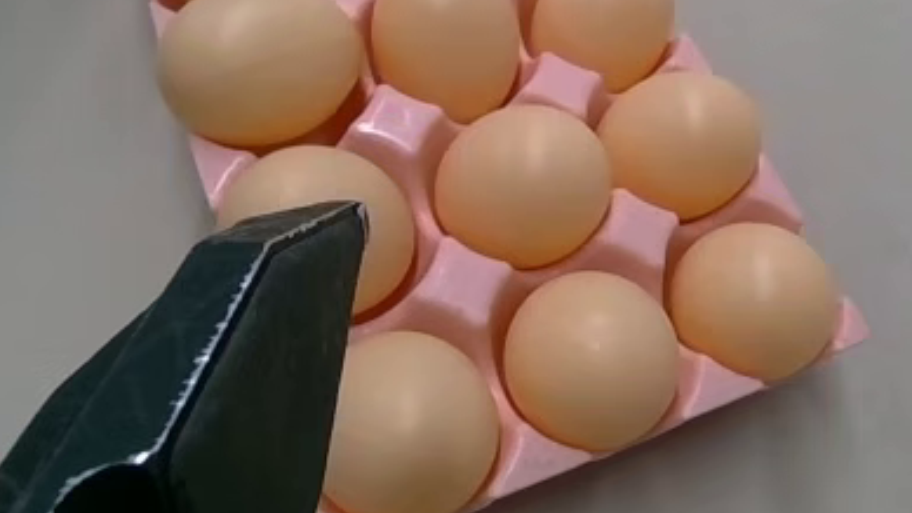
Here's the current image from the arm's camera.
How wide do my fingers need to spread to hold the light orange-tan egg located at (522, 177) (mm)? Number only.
41
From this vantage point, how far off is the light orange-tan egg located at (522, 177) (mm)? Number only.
216
